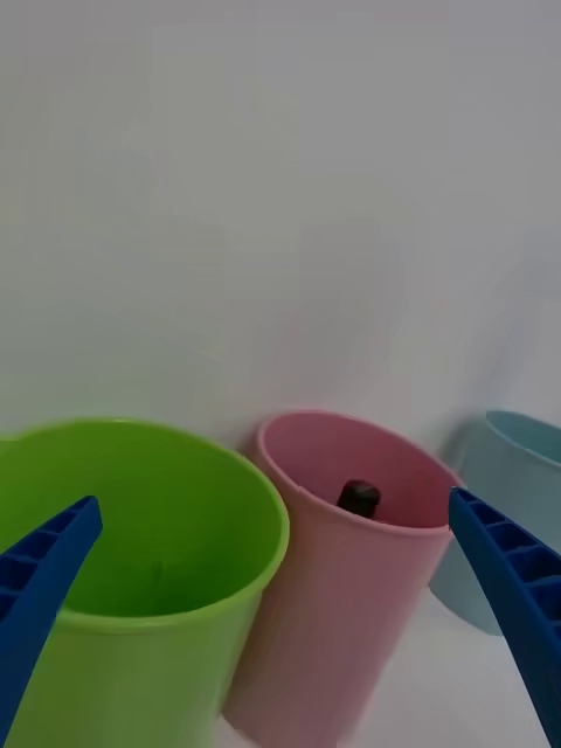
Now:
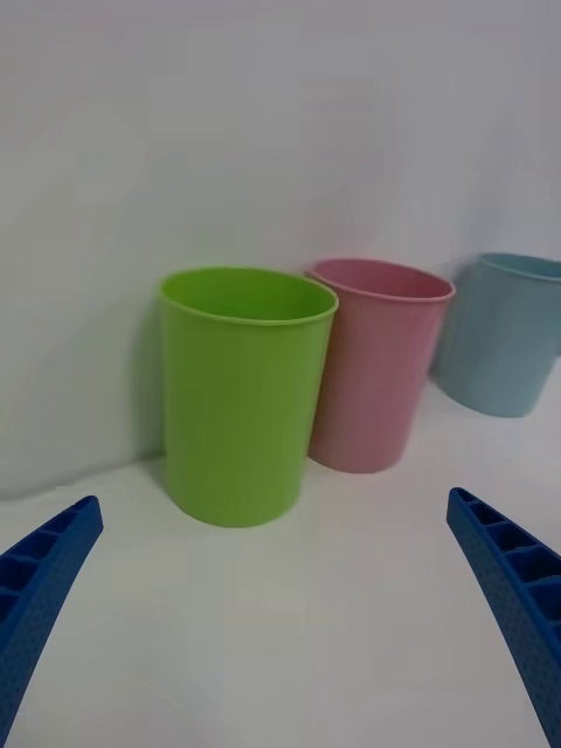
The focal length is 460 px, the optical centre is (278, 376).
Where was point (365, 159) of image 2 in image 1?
[359, 288]
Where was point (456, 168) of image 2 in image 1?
[471, 311]
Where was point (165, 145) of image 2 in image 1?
[33, 231]
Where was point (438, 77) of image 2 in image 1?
[466, 200]
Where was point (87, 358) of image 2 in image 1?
out of view
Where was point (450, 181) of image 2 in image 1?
[462, 325]
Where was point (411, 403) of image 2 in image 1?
[384, 657]
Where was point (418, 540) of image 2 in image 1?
out of view
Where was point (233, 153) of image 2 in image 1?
[158, 258]
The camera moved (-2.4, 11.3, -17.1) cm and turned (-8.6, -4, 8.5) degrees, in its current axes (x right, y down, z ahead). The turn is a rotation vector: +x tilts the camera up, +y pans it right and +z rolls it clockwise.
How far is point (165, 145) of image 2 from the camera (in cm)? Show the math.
Match in image 1: (33, 231)
Lens distortion: small
Without the rotation = (33, 231) rotated by (8.6, 4, -8.5) degrees = (37, 195)
Shift in x = 37 − 165 = -128 px
Pixels from centre = 37 − 278 = -241 px
Depth = (focal length × move right − pixels from centre × move ahead) / shift = (460 × (-2.4) − (-241) × (-17.1)) / (-128) = (-1104 − 4121.1) / (-128) = -5225.1 / (-128) = 40.8 cm
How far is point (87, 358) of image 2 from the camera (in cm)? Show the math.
Match in image 1: out of view, so can't triangulate
Depth ≈ 44.7 cm
